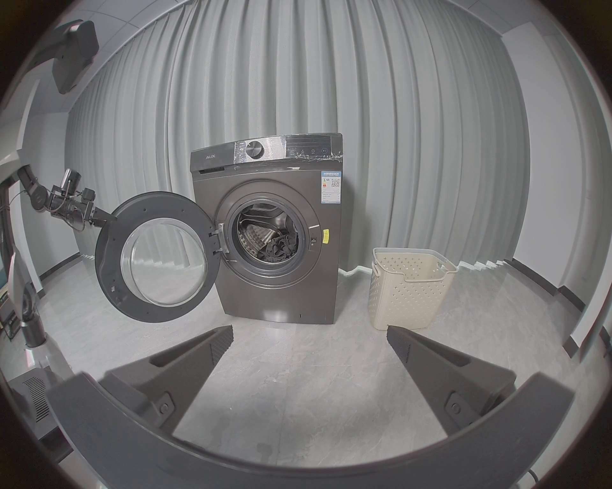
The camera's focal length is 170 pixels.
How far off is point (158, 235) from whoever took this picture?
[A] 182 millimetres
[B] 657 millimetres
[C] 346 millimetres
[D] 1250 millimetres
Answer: [D] 1250 millimetres
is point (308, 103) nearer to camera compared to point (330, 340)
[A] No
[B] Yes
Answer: [A] No
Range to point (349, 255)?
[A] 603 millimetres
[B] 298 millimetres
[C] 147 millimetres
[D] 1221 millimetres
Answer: [D] 1221 millimetres
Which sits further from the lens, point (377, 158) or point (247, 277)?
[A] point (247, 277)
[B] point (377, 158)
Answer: [B] point (377, 158)
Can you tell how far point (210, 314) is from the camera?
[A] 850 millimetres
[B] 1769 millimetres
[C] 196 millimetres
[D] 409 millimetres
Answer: [A] 850 millimetres
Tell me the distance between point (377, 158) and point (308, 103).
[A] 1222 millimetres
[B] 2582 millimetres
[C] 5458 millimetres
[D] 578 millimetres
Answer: [D] 578 millimetres
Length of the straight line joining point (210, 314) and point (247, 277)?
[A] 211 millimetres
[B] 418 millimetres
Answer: [B] 418 millimetres
